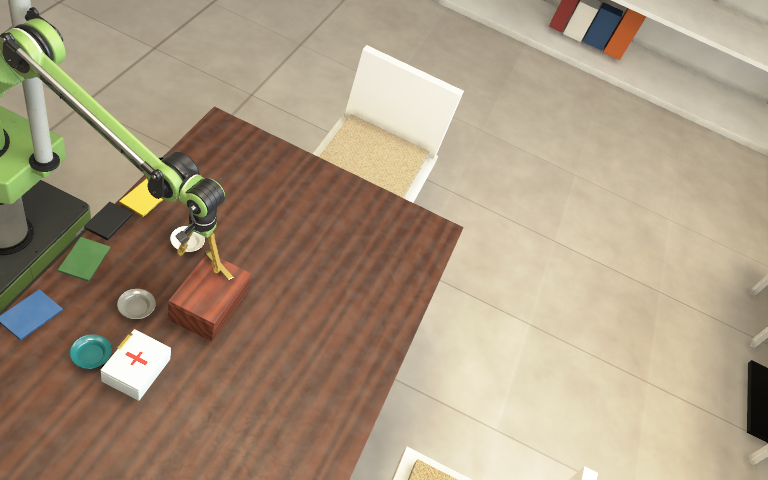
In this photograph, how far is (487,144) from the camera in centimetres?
404.5

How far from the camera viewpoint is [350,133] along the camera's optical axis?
9.765ft

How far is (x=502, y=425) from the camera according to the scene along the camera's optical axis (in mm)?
2886

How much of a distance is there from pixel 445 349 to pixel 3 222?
1788 millimetres

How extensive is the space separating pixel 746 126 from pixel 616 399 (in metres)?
2.71

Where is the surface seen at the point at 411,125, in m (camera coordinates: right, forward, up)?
(0.117, 2.983, 0.488)

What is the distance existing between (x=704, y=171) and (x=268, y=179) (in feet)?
10.49

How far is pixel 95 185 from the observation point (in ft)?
10.26

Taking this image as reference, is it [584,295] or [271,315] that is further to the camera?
[584,295]

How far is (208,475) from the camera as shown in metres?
1.70

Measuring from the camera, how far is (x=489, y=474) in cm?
273.2

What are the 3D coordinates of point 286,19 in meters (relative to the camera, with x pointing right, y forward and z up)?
(-0.601, 4.315, 1.358)

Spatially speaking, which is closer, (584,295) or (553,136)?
(584,295)

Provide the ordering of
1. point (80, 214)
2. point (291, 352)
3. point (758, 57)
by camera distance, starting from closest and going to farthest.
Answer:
point (291, 352)
point (80, 214)
point (758, 57)

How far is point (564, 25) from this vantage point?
491.8 centimetres

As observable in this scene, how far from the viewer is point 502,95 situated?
4.40m

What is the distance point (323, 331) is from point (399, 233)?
0.49 metres

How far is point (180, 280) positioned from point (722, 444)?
249.1 cm

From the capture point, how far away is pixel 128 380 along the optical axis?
1.74 m

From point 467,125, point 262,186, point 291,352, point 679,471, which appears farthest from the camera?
point 467,125

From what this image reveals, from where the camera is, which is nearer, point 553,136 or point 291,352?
point 291,352

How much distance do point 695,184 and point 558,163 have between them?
0.94 metres

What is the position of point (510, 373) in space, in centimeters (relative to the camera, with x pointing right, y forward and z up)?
(55.3, 306.3, -58.4)
